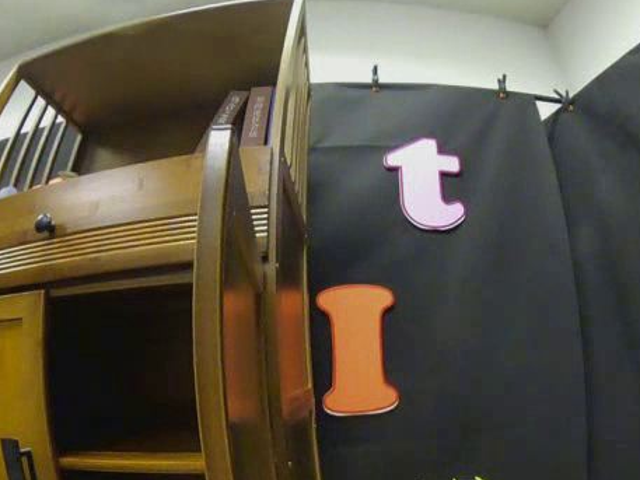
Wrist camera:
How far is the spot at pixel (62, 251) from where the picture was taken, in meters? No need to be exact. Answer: 0.42 meters
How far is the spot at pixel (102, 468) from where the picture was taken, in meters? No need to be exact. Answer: 0.35 meters
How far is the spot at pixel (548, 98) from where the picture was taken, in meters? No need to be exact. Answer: 1.12 meters
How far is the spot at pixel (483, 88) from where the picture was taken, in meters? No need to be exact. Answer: 1.12 meters
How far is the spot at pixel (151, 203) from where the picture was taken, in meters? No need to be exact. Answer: 0.44 meters
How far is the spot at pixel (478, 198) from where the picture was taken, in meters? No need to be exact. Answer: 0.91 meters
